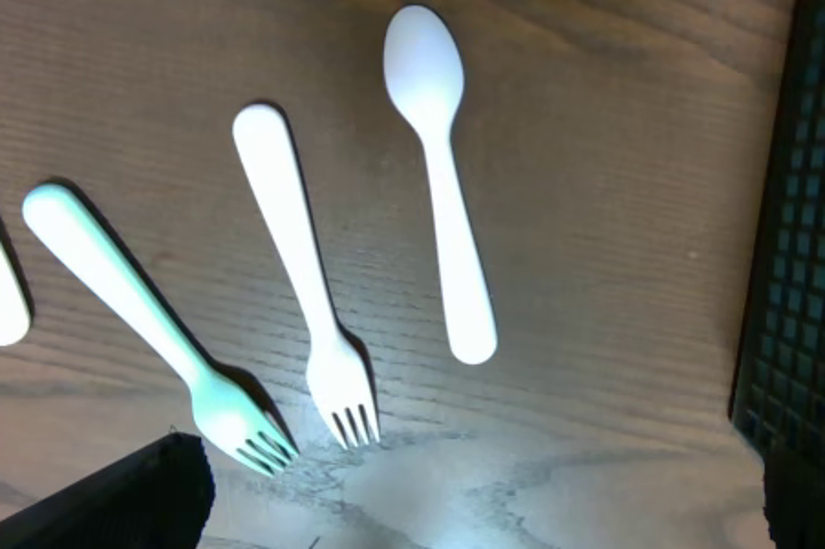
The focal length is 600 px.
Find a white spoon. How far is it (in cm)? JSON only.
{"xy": [423, 63], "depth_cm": 25.6}
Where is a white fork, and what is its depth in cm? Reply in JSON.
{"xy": [337, 374], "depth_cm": 27.0}
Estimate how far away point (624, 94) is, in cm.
27.3
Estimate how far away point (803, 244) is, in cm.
25.2
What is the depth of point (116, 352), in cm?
26.2
